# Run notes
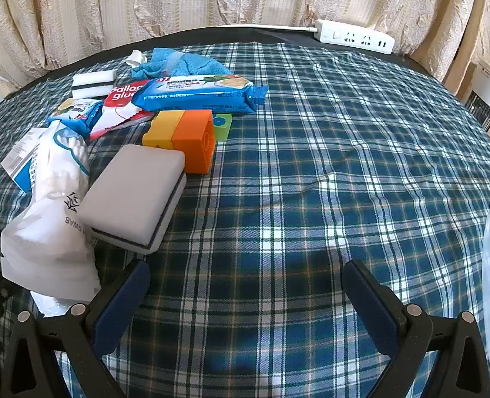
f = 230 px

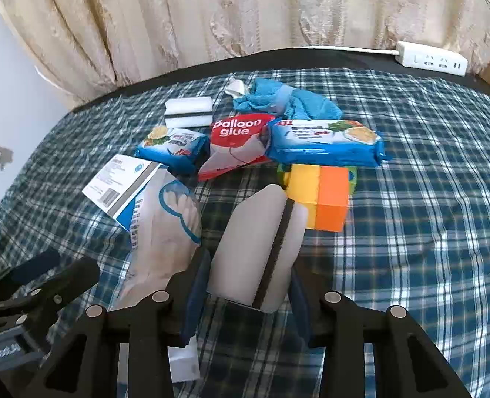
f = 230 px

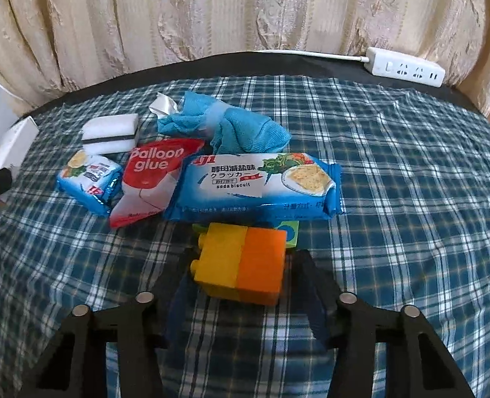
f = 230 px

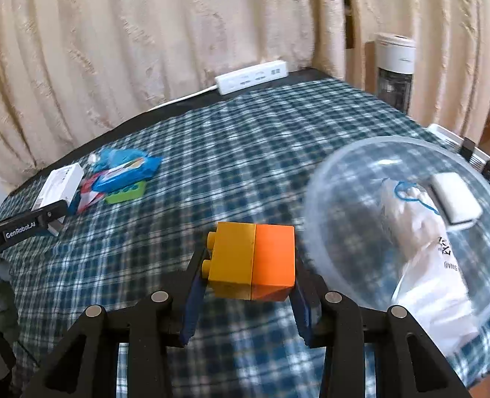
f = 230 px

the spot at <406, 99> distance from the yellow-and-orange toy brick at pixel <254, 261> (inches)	28
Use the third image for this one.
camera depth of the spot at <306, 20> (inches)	11
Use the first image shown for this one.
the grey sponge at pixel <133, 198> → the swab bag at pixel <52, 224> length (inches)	2
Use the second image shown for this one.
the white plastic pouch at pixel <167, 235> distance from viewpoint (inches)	5
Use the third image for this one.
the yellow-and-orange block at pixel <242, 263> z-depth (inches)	4
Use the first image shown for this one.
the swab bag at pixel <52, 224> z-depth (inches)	3
